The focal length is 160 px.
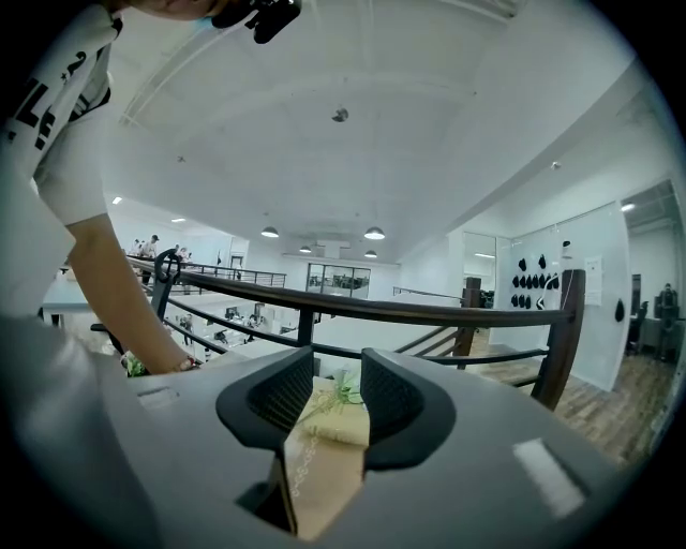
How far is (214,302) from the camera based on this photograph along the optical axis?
3864 mm

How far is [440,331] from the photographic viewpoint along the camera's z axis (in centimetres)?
187.0

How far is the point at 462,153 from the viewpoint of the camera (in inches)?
63.97

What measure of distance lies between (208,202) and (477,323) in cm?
556.2

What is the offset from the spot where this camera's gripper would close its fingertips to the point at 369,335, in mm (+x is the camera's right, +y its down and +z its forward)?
(340, 726, 1731)

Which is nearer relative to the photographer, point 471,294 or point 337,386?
point 337,386

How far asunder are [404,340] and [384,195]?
320.8 cm

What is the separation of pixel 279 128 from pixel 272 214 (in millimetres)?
2888

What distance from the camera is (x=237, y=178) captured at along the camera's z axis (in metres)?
3.15

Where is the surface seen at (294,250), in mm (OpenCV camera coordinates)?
(-1785, -740, 5965)

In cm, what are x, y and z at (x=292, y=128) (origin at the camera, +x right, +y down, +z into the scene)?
(-79.8, -230.1, 206.5)

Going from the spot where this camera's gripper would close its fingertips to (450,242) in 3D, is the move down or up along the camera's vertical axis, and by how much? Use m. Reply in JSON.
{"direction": "up", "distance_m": 0.586}

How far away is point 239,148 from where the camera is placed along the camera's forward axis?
2.35m

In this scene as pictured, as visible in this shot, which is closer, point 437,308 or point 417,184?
point 437,308

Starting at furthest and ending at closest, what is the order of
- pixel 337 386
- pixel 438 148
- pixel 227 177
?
pixel 227 177, pixel 438 148, pixel 337 386

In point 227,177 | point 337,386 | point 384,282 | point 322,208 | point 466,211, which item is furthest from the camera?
point 384,282

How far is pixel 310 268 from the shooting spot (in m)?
5.96

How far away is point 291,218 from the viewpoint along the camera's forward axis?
188.19 inches

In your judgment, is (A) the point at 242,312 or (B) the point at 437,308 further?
(A) the point at 242,312

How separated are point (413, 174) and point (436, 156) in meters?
0.61

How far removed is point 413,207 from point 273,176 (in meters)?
3.45

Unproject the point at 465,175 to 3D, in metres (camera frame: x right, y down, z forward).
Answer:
(1.665, -1.267, 1.665)

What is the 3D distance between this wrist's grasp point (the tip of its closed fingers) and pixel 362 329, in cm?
187.4

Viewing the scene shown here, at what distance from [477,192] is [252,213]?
5.29 meters

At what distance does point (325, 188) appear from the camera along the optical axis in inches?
139.90

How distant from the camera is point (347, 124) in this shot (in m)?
2.02

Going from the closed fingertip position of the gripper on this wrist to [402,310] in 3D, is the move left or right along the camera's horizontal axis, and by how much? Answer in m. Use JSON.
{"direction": "right", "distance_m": 0.240}
